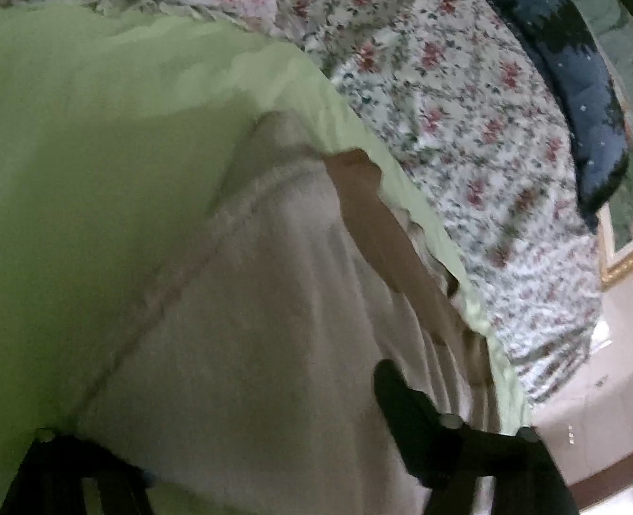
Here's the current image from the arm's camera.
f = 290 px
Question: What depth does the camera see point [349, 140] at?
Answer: Roughly 37.8cm.

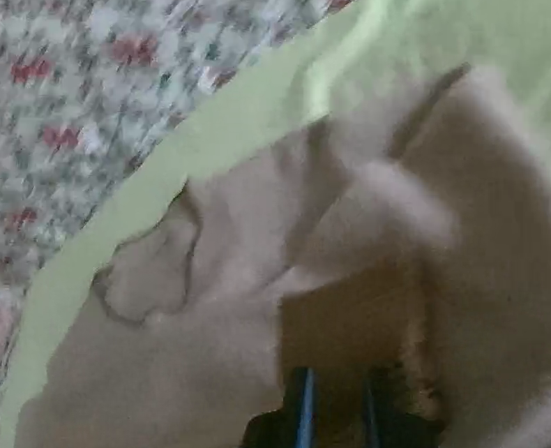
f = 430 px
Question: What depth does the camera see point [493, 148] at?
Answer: Roughly 13.9cm.

